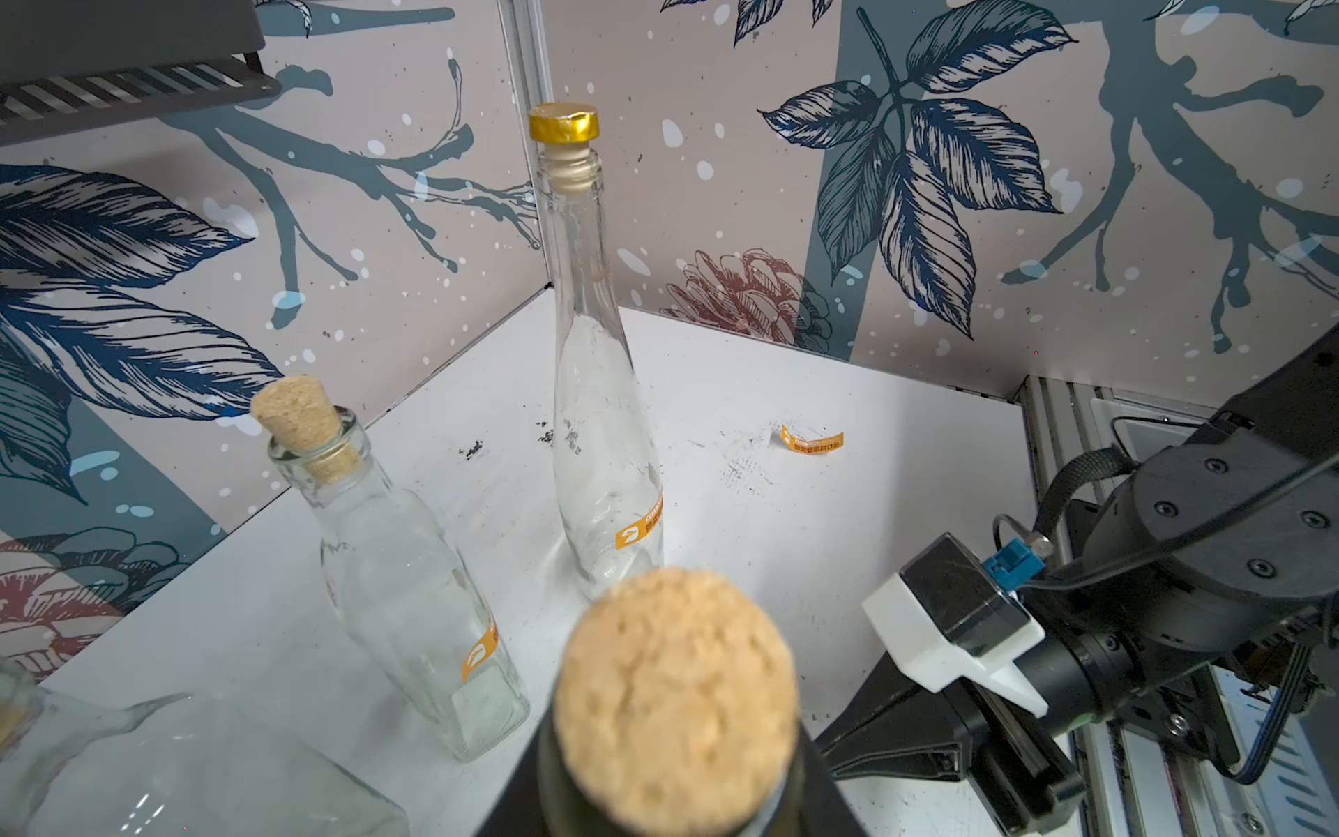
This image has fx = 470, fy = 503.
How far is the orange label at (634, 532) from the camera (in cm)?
30.6
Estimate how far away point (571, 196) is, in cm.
21.0
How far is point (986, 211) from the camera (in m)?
0.522
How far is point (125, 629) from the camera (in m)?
0.389
